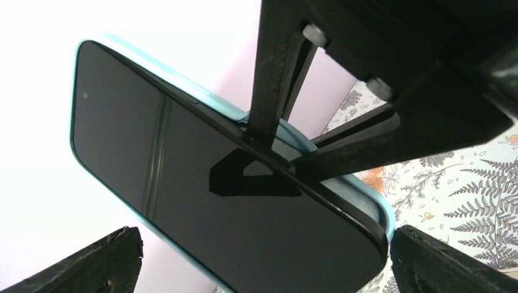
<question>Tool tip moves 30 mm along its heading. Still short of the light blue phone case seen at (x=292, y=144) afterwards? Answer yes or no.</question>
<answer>no</answer>
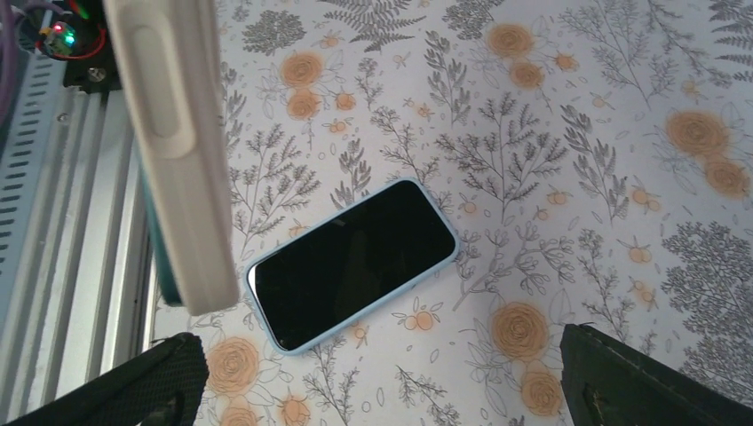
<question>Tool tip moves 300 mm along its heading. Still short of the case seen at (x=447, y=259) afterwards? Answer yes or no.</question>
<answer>no</answer>
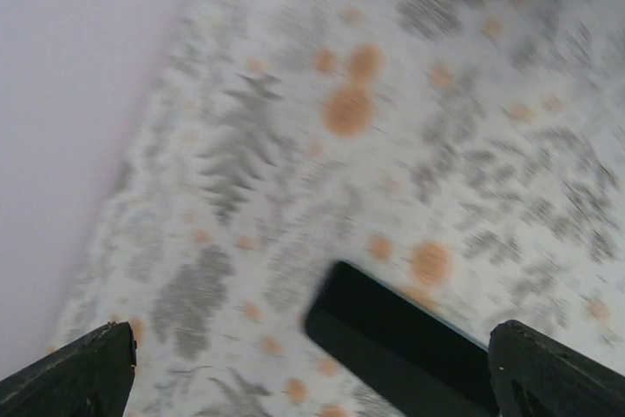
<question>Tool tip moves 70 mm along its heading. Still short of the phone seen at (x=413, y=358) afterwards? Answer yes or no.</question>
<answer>yes</answer>
